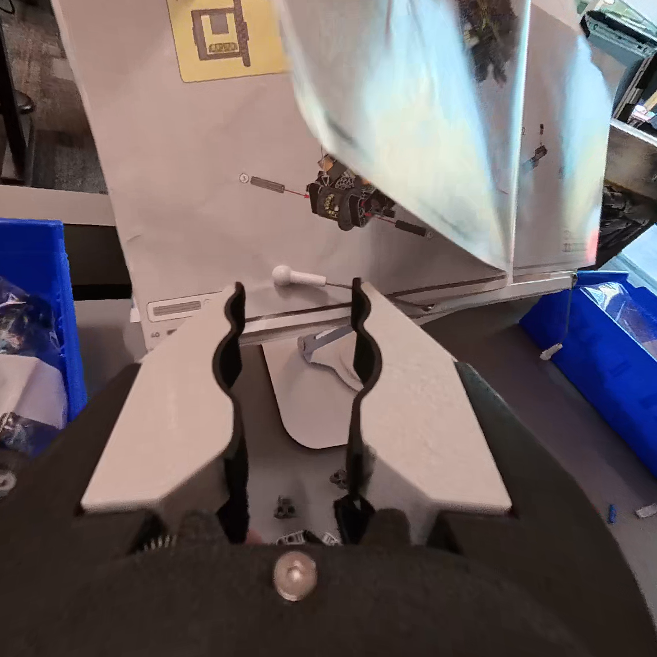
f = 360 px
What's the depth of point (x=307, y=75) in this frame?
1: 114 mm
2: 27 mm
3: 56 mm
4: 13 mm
1
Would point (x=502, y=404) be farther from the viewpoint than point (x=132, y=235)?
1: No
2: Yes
1
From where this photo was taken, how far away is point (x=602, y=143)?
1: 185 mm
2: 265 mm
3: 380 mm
3
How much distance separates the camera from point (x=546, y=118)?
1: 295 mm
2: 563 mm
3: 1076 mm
1
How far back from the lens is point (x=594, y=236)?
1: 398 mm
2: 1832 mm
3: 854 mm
1
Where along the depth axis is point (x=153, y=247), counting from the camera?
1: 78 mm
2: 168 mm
2
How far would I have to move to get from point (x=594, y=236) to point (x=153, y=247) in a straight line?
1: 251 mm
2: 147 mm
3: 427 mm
3
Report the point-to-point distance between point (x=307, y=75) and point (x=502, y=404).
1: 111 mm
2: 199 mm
1
